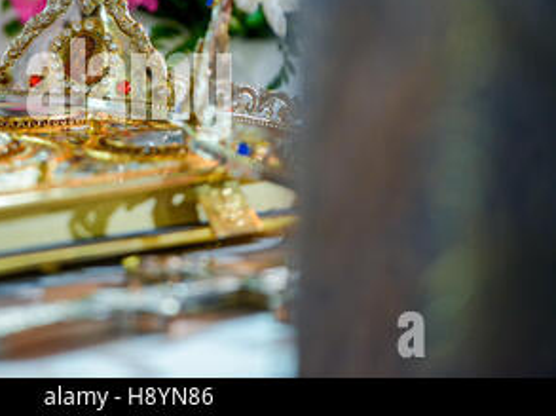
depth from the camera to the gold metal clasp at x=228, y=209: 121.8 centimetres
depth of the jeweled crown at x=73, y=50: 143.1 centimetres
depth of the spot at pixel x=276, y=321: 110.4 centimetres
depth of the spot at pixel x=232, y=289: 112.6 centimetres
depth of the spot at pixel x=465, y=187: 92.2 centimetres
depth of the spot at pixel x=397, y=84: 92.4 centimetres
